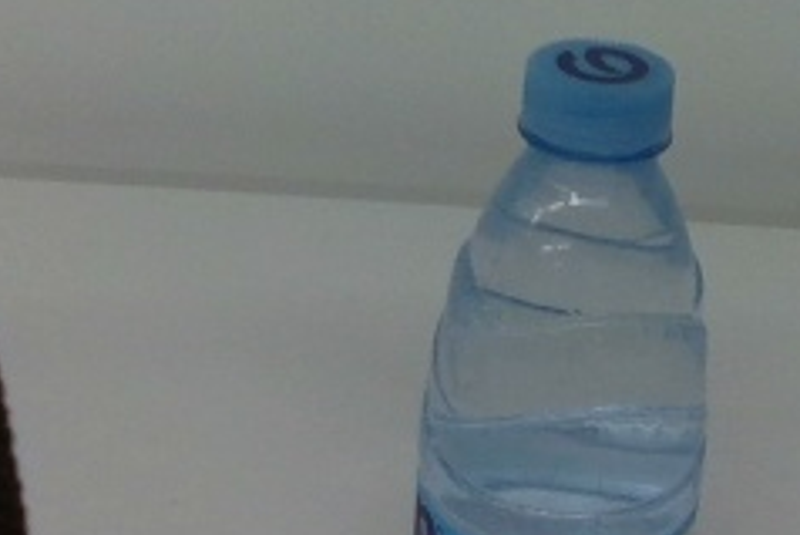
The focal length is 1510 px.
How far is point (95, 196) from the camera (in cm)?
60.7
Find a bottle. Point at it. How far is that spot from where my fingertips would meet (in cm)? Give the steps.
Where the fingertips would meet: pixel (625, 461), depth ≈ 11.9 cm
Bottle: pixel (566, 368), depth ≈ 35.0 cm
Ahead = object depth − fingertip depth = 35.0 − 11.9 = 23.1 cm
Right of the fingertips ≈ 0.1 cm
Down from the fingertips ≈ 4.1 cm
Total distance = √(ahead² + right² + down²) = √(23.1² + 0.1² + 4.1²) = 23.5 cm
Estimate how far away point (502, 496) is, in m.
0.356
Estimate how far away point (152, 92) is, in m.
0.656
